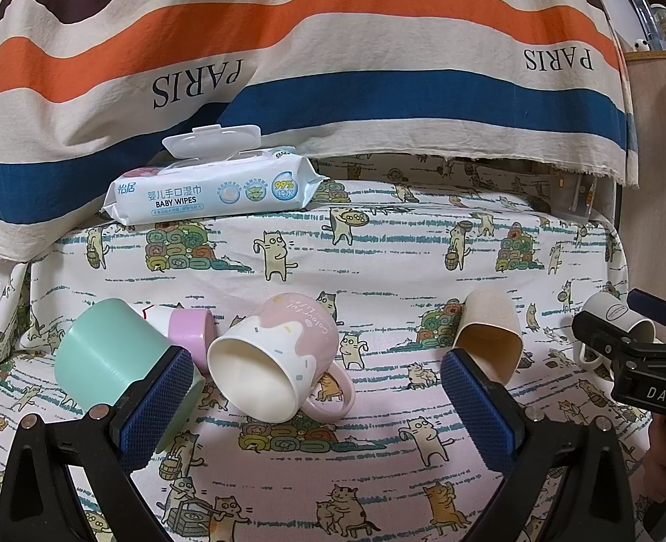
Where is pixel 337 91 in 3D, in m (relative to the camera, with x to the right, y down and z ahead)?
(0.008, -0.209, 0.298)

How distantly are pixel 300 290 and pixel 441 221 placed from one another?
0.17 metres

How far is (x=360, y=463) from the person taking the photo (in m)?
0.18

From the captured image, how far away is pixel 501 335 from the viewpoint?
0.29 metres

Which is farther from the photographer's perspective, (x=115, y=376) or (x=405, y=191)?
(x=405, y=191)

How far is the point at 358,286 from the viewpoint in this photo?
307 millimetres

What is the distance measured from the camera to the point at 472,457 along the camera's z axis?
17.4 cm

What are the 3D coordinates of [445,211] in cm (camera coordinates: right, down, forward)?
(12.7, -6.6, 31.1)

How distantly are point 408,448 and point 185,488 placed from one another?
6.47 inches

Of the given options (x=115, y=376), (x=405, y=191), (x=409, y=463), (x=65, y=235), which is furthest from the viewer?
(x=405, y=191)

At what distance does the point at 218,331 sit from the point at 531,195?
58.6 centimetres

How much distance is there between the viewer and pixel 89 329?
0.457 feet

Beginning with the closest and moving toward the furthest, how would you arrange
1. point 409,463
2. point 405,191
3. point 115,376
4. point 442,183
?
point 115,376 < point 409,463 < point 405,191 < point 442,183

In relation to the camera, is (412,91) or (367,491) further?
(412,91)

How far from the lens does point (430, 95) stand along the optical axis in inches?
11.57

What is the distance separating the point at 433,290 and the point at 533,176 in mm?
396

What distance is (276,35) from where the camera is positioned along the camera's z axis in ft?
0.89

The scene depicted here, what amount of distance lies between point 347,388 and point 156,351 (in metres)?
0.16

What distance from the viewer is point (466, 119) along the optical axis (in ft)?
0.98

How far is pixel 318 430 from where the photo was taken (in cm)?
21.1

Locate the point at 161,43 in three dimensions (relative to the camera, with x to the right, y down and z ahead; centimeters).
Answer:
(-15.6, -21.3, 17.8)

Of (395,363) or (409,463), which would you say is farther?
(395,363)

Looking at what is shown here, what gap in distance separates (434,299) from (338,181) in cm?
19.3
